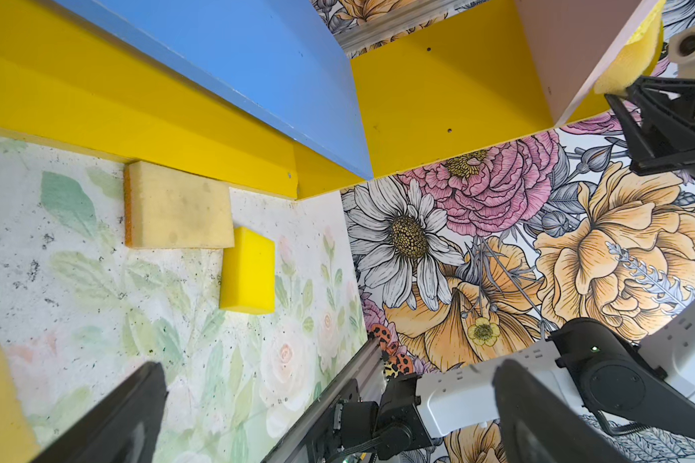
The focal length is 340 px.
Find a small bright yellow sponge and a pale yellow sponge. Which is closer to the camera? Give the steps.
Small bright yellow sponge: pixel (248, 283), depth ≈ 38.0 cm
Pale yellow sponge: pixel (178, 204), depth ≈ 31.7 cm
Comparison: 31.7 < 38.0
Closer to the camera: pale yellow sponge
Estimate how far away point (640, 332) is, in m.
0.660
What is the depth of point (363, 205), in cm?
89.1
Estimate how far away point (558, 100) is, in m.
0.409
